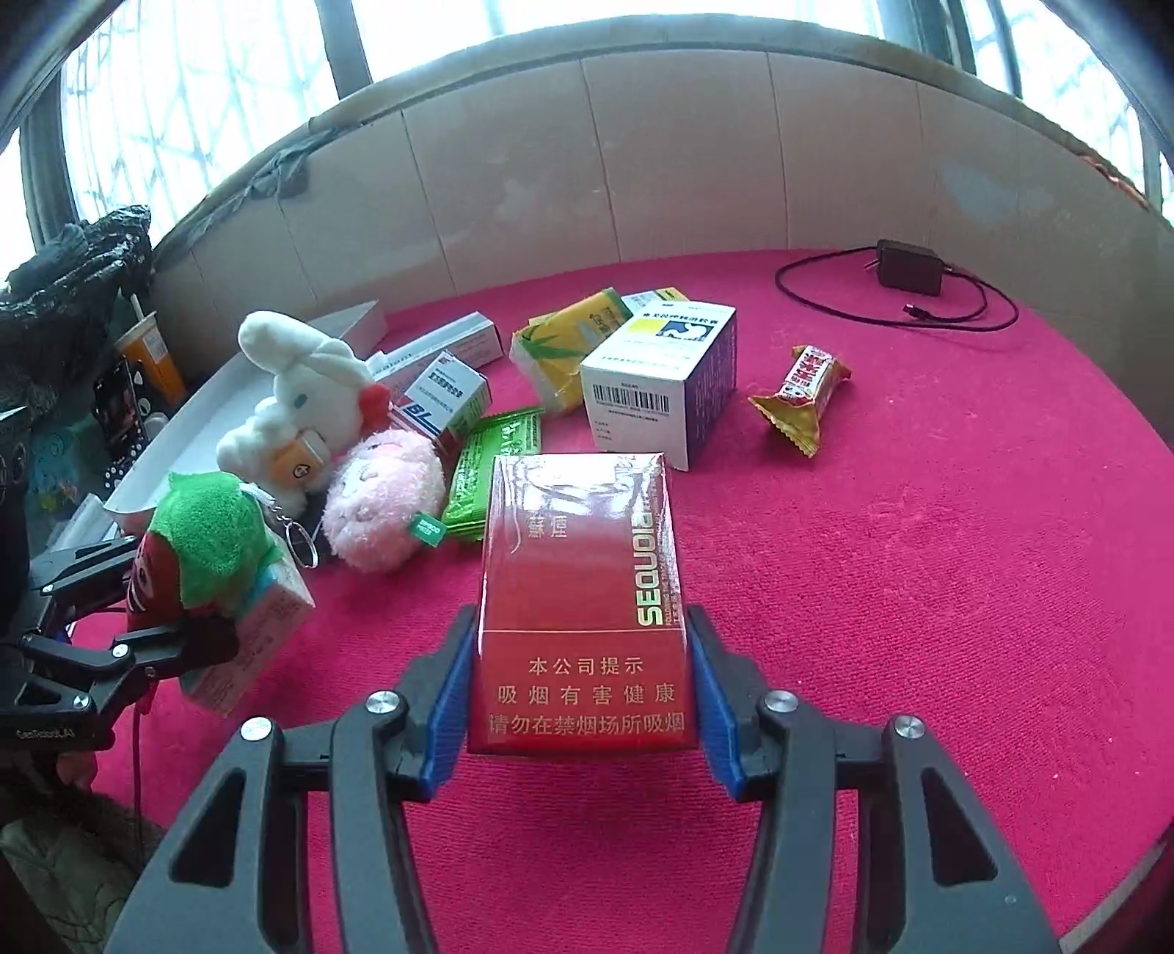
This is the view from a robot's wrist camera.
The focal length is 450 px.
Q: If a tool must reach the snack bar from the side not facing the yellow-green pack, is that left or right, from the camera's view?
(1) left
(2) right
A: 2
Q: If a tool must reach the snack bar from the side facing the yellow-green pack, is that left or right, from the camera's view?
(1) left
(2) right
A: 1
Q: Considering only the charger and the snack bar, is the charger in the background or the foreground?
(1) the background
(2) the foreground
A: 1
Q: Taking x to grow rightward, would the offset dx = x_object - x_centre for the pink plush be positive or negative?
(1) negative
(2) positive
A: 1
